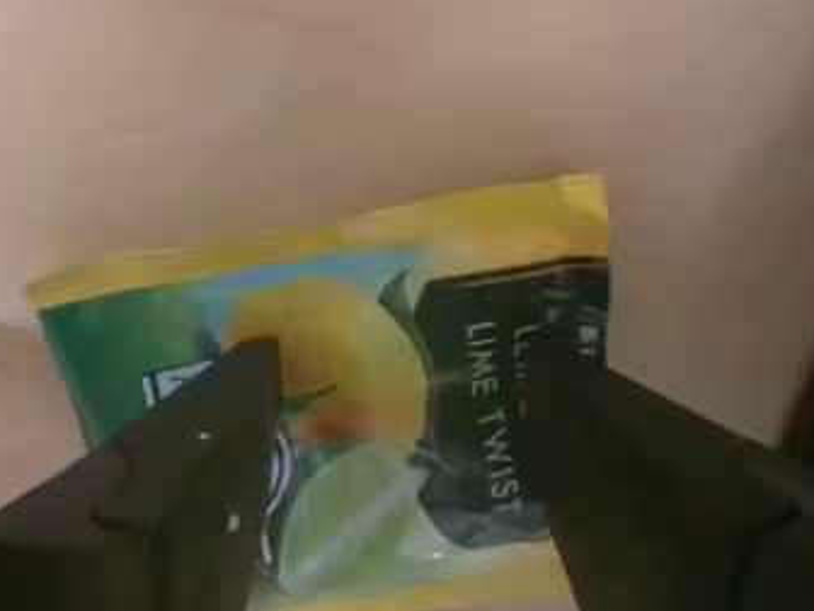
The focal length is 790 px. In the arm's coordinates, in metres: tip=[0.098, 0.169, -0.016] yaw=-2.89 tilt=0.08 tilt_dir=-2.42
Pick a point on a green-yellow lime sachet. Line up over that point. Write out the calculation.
Green-yellow lime sachet: at (362, 369)
Going straight down, the gripper lands at: (406, 372)
Offset right in the image ≈ -0.007 m
Offset up in the image ≈ 0.003 m
Image right, in the arm's axes = (cos(yaw), sin(yaw)) = (cos(-2.89), sin(-2.89)) = (-0.969, -0.249)
Image up, in the arm's axes = (-sin(yaw), cos(yaw)) = (0.249, -0.969)
Move = offset right · image right + offset up · image up = -0.007 · (-0.969, -0.249) + 0.003 · (0.249, -0.969) = (0.008, -0.001) m
Target = tip + move = (0.098, 0.169) + (0.008, -0.001) = (0.106, 0.168) m
Length of the move = √(0.008² + (-0.001)²) = 0.008 m
Lined up already (within 0.02 m)? 0.008 < 0.02, so yes
